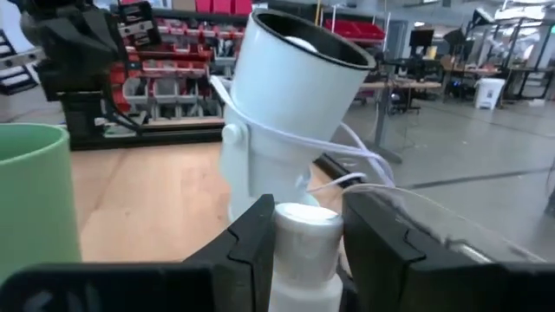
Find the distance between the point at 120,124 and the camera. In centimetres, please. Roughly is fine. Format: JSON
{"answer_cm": 50}

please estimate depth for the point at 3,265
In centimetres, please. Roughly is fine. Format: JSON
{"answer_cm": 14}

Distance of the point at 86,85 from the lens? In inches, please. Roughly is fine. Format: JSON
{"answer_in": 17}

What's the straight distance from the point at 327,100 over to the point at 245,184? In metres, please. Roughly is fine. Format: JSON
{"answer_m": 0.10}

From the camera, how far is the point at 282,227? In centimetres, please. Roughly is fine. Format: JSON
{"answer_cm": 10}

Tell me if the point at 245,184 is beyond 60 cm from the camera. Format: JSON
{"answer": false}

